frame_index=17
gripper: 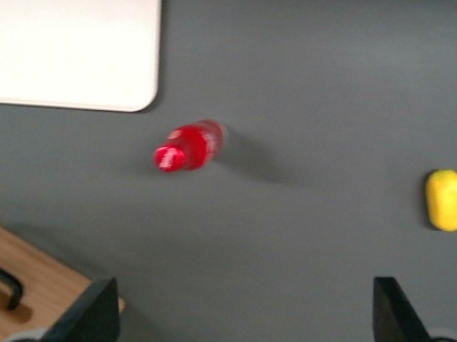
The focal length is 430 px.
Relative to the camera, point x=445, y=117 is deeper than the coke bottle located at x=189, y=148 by 103 millimetres.
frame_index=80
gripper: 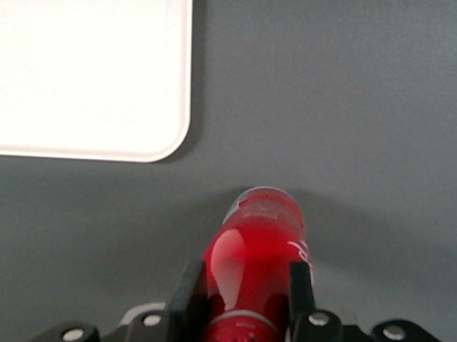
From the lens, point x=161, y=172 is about 340 millimetres away.
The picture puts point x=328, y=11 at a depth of 301 millimetres.
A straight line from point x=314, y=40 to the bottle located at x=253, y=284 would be 209 millimetres long.
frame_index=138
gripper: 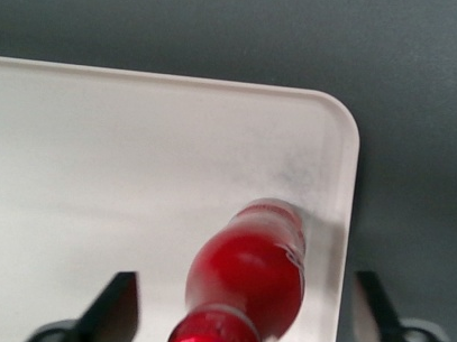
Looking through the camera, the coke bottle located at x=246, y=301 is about 158 millimetres away.
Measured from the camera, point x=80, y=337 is 116 millimetres away.
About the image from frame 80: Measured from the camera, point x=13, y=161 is 355 millimetres away.
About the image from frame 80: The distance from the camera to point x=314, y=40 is 306 millimetres.
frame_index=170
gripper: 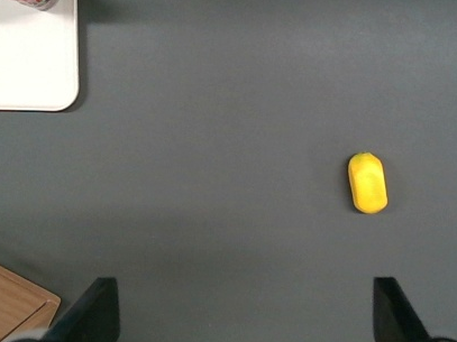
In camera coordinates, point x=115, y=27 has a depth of 595 millimetres.
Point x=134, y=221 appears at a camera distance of 640 millimetres.
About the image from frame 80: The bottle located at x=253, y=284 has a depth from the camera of 157 millimetres.
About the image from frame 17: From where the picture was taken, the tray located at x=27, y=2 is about 601 millimetres away.
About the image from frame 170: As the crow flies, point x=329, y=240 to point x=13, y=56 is 512 millimetres.
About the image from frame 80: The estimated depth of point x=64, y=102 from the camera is 339 millimetres.
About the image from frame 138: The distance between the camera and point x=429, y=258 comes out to 286 millimetres.
